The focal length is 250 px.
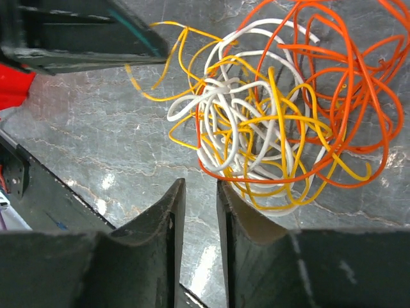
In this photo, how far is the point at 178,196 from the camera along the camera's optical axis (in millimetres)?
118

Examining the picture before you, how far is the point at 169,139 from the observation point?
0.231 m

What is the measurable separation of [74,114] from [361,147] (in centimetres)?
30.6

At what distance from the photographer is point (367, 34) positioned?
0.142m

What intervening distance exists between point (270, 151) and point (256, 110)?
0.042m

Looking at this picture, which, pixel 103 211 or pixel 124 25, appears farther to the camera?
pixel 103 211

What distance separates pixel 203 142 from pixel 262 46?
0.258ft

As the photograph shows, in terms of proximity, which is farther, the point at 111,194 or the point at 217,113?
the point at 111,194

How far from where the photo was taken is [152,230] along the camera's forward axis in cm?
7.8

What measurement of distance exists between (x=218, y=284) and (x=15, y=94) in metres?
0.370

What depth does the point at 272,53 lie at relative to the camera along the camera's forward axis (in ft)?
0.555

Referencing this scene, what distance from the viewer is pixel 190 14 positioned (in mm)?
204

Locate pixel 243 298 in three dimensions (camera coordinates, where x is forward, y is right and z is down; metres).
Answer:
(0.075, 0.012, 0.044)

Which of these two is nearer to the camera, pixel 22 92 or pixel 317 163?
pixel 317 163

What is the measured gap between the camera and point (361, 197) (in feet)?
0.503

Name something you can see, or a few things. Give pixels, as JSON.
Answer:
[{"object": "cables", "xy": [275, 116]}]

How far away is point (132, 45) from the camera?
15.2cm

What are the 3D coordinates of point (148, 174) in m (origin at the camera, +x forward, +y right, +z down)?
(0.250, -0.055, 0.020)
